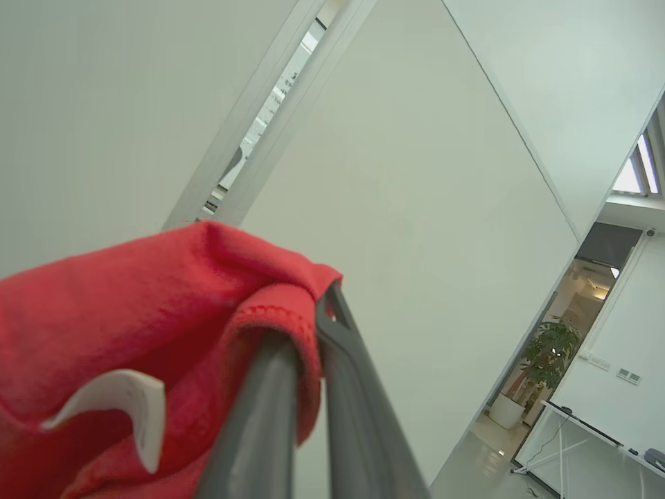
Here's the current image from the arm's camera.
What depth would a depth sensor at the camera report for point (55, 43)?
around 30.0 centimetres
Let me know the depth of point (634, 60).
around 95.2 centimetres
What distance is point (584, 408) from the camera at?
around 310.8 centimetres
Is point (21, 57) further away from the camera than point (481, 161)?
no
